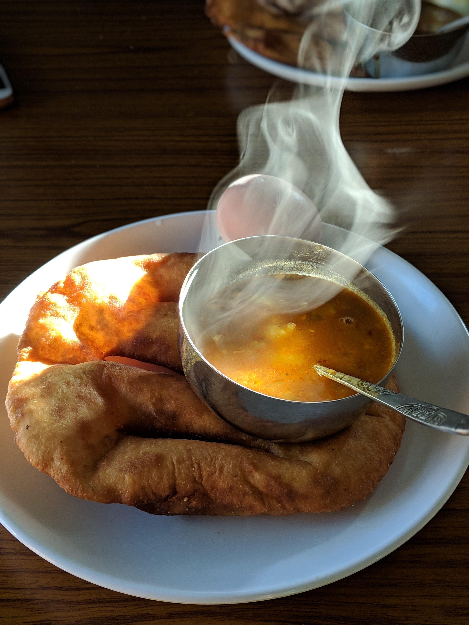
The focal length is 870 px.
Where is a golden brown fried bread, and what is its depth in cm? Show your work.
Location: (182, 445)
Endpoints: (10, 417), (382, 477)
Size in pixels = sqrt((382 - 10)^2 + (477 - 417)^2) = 377 px
Actual size: about 15.7 cm
Distance from the camera = focal length * actual size / size in pixels = 870 * 15.7 / 377 = 36.2 cm
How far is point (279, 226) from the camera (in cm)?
45.6
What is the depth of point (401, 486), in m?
0.367
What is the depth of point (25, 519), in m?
0.349
